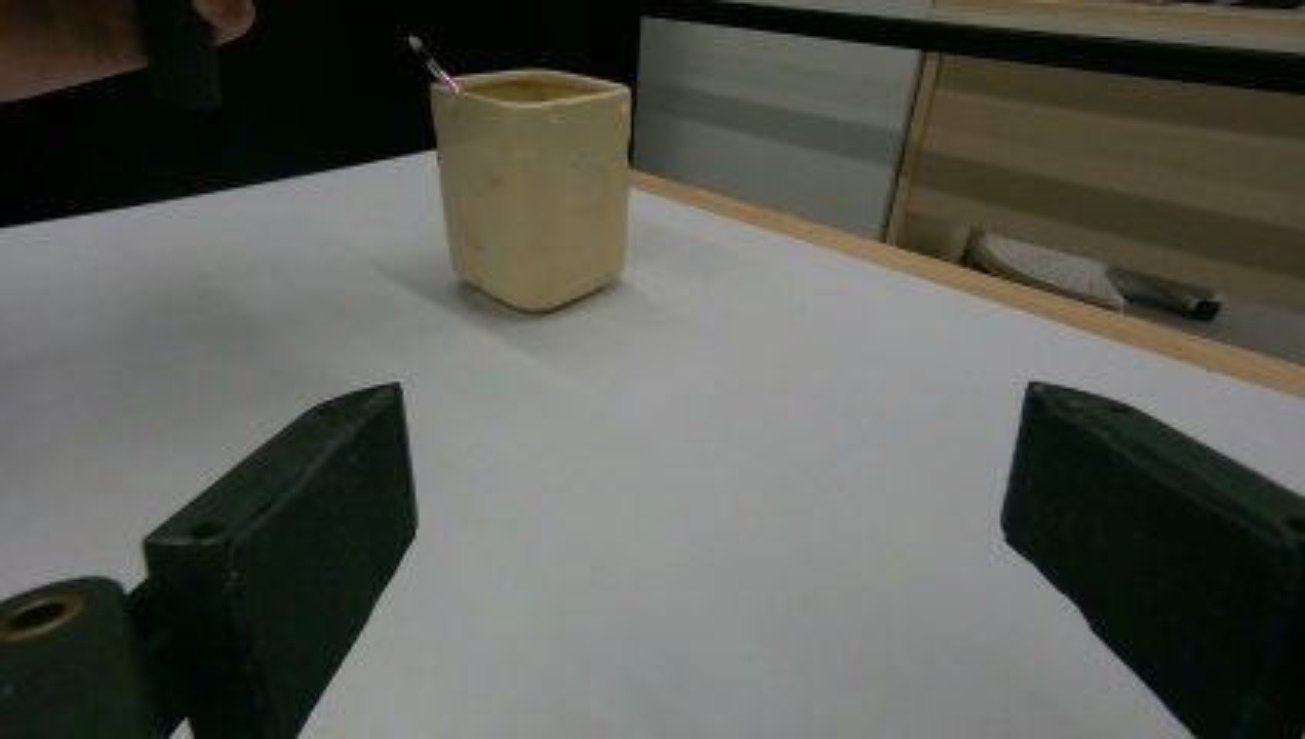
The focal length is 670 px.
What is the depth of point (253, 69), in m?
0.894
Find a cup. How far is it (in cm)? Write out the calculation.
Position in the image: (530, 186)
Edges: (444, 190), (626, 190)
Span in the image = 626 − 444 = 182 px
Actual span ≈ 9.5 cm
Depth = focal length × actual span / span in the image = 670 × 9.5 / 182 = 35.0 cm
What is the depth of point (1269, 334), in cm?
172.1
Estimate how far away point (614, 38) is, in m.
1.528
